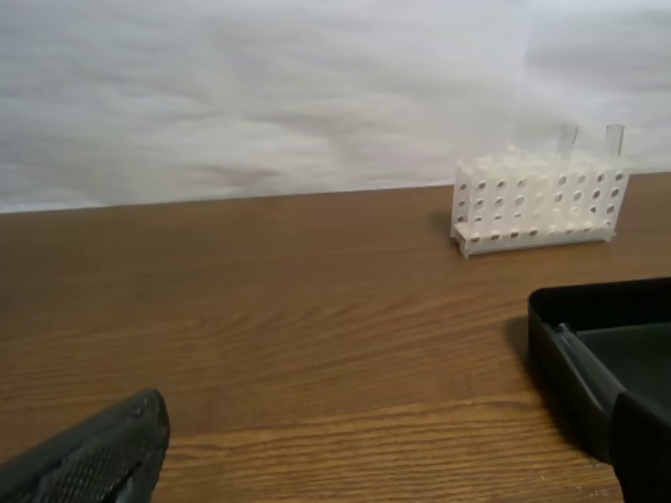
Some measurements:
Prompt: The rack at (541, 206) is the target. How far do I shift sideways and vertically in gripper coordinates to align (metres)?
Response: It's 0.138 m to the right and 0.092 m down in the gripper's frame.

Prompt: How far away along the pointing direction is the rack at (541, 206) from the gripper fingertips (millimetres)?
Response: Around 380 mm forward.

